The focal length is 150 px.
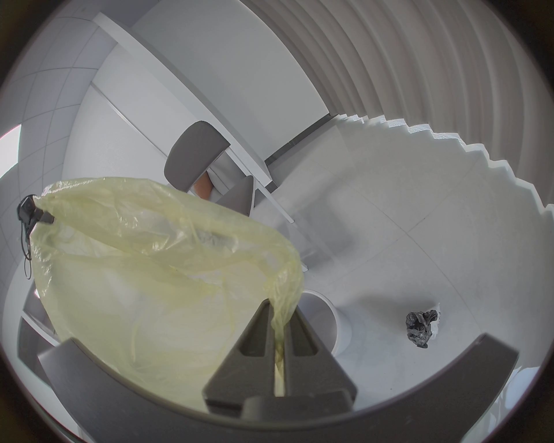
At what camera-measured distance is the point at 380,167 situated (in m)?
0.781

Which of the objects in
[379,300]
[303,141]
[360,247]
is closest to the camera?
[379,300]

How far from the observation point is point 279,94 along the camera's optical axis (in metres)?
1.466

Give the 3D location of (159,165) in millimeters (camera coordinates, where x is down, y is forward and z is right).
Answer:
(-781, 1677, -1641)

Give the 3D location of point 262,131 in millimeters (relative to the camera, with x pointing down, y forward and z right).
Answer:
(-1136, 1711, -182)

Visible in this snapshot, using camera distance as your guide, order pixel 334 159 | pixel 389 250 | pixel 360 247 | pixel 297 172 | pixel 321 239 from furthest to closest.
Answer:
1. pixel 297 172
2. pixel 334 159
3. pixel 321 239
4. pixel 360 247
5. pixel 389 250

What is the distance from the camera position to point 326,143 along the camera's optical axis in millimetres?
1402

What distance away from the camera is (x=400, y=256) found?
0.472m

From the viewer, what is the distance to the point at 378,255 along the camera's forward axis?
53.4cm

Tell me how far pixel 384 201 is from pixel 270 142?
5.281ft

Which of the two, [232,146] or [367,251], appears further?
[232,146]

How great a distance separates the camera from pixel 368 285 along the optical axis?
49.5cm

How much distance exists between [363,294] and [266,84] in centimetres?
214.0

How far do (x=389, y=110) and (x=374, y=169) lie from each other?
2.108 ft

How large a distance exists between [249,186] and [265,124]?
1.486 metres

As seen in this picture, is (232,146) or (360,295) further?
(232,146)

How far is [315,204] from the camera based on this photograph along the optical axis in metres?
0.960

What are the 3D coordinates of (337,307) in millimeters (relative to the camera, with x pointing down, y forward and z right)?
(339, 519, 239)

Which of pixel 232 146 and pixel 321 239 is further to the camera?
pixel 232 146

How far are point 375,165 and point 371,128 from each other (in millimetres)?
599

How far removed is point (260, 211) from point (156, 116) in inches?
71.85

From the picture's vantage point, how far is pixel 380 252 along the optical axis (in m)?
0.535

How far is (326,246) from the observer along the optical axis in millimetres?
726
